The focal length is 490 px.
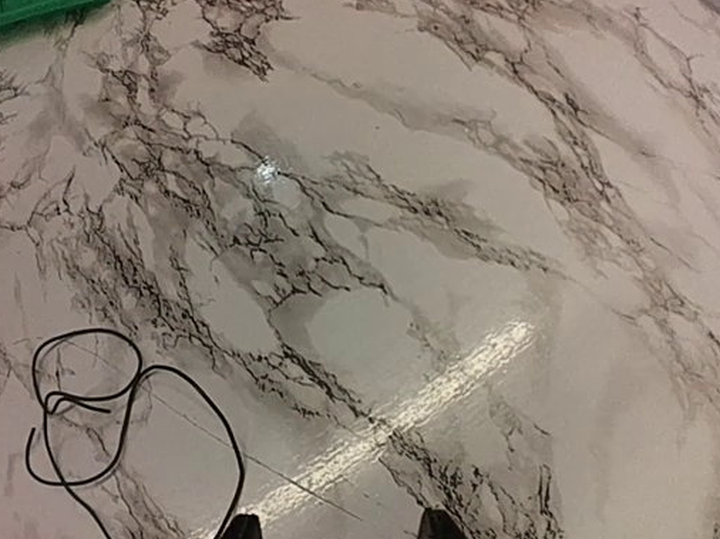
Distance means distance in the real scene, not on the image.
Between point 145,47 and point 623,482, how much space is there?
1.266ft

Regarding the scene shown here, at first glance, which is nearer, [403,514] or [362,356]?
[403,514]

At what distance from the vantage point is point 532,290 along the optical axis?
0.704 ft

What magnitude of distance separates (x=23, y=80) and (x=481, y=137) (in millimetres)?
352

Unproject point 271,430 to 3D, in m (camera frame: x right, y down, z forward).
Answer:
(-0.038, 0.070, 0.203)

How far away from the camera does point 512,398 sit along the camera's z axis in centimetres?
19.8

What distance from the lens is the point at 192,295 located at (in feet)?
0.752

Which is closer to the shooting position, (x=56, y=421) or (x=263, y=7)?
(x=56, y=421)

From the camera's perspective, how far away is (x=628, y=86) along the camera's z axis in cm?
25.3

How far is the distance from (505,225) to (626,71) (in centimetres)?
14.3

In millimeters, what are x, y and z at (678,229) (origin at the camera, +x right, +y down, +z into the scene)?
(165, -22, 218)

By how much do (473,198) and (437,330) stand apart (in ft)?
0.224

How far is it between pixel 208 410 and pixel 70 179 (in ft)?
0.571

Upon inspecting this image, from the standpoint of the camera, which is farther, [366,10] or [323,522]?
[366,10]

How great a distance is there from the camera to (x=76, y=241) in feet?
0.815

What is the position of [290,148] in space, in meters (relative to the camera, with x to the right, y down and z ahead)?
(-0.036, -0.064, 0.254)

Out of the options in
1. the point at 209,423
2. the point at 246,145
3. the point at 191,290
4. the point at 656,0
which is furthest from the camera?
the point at 656,0

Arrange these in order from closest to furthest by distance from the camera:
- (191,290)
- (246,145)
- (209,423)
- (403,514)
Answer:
1. (403,514)
2. (209,423)
3. (191,290)
4. (246,145)

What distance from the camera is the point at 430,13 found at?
0.934 ft

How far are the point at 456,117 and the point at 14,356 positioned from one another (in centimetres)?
27.9

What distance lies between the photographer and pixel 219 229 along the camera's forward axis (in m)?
0.241

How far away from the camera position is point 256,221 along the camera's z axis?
0.788ft

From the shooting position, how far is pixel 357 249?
0.230 meters
